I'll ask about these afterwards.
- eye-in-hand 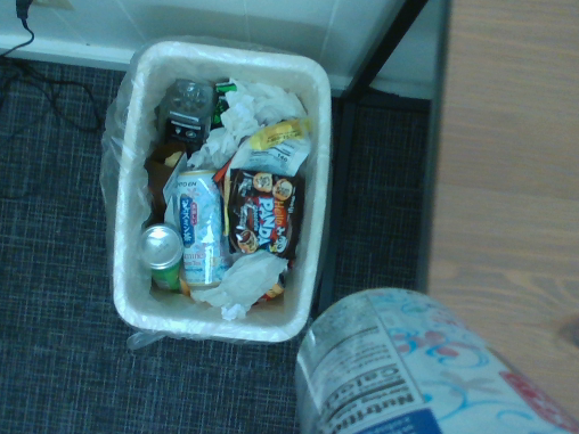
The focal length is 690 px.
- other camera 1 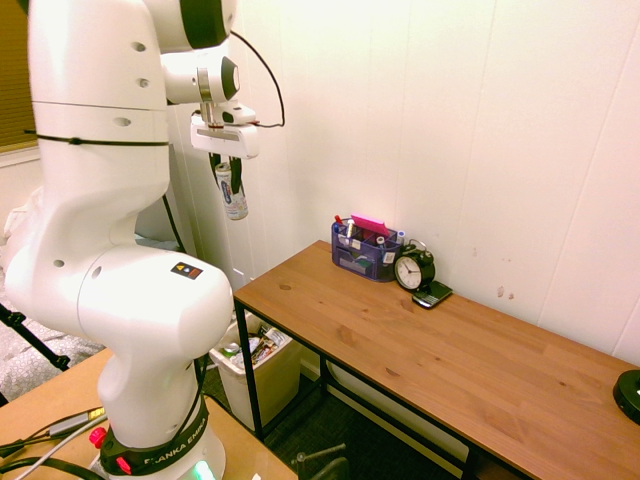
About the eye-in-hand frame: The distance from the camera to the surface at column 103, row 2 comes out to 0.829 meters.
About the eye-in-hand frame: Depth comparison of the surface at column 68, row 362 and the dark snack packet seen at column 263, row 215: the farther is the surface at column 68, row 362.
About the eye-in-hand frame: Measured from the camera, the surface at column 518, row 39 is 0.405 meters away.
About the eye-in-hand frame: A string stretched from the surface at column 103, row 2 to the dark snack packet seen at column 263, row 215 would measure 0.326 meters.
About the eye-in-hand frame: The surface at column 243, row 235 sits 0.799 meters from the camera.
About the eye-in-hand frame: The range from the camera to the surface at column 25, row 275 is 1.155 meters.
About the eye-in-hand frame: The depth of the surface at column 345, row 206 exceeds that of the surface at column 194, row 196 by 0.343 meters.
